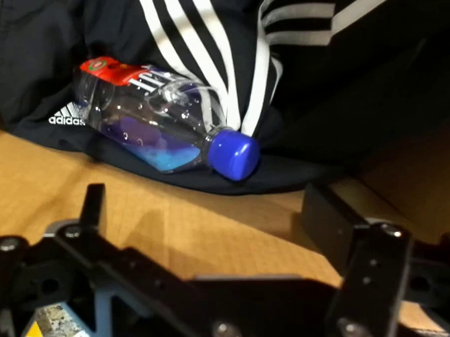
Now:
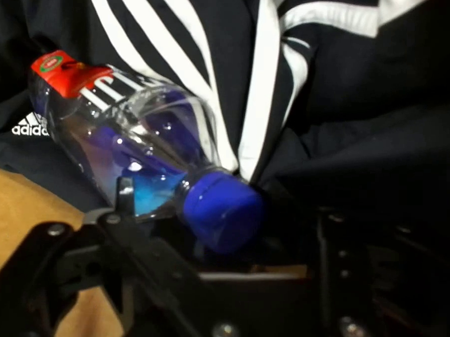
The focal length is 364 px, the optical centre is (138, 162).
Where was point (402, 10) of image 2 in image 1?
[340, 27]
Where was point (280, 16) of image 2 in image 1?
[266, 37]
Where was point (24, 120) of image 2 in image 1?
[59, 112]
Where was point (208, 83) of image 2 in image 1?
[224, 77]
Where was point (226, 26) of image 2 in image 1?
[239, 38]
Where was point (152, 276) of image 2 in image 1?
on the gripper
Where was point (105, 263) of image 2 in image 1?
on the gripper
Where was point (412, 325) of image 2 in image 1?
on the gripper
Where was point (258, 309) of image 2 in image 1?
on the gripper
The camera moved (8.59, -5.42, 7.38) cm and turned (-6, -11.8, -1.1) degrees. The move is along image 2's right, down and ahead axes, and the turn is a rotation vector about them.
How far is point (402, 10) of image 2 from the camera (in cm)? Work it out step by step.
In image 1: (340, 27)
Lens distortion: small
Corrected for the turn = (340, 27) rotated by (6, 11.8, 1.1) degrees = (471, -39)
Disparity in x = 471 − 402 = 69 px
Pixels from centre = 471 − 138 = 333 px
Depth = (focal length × move right − pixels from centre × move ahead) ÷ disparity = (364 × 8.59 − 333 × 7.38) ÷ 69 = (3126.76 − 2457.54) ÷ 69 = 669.22 ÷ 69 = 9.7 cm
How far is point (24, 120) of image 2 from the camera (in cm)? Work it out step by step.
In image 1: (59, 112)
Lens distortion: small
Corrected for the turn = (59, 112) rotated by (6, 11.8, 1.1) degrees = (136, 73)
Disparity in x = 136 − 24 = 112 px
Pixels from centre = 136 − 138 = -2 px
Depth = (focal length × move right − pixels from centre × move ahead) ÷ disparity = (364 × 8.59 − (-2) × 7.38) ÷ 112 = (3126.76 − (-14.76)) ÷ 112 = 3141.52 ÷ 112 = 28.0 cm
